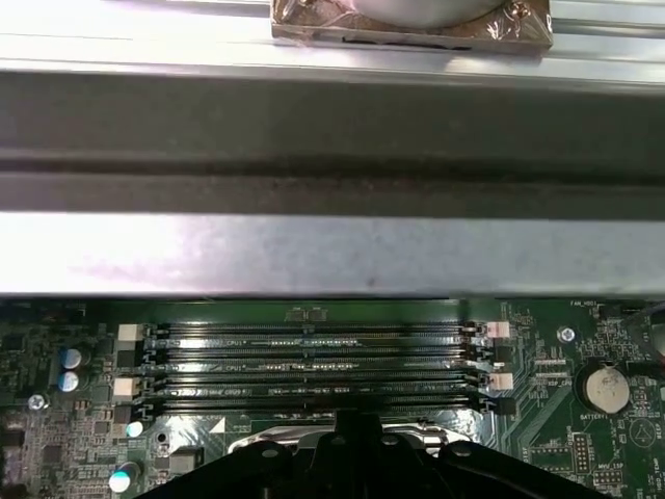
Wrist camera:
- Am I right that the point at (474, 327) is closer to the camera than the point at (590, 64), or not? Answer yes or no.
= Yes
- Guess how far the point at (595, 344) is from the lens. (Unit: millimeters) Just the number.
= 192
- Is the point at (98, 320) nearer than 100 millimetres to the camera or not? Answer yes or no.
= No
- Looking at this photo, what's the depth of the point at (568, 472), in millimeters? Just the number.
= 181
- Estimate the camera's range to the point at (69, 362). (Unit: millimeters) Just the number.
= 166
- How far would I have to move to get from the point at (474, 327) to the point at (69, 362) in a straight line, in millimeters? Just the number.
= 171
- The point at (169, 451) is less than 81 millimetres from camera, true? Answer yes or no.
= No
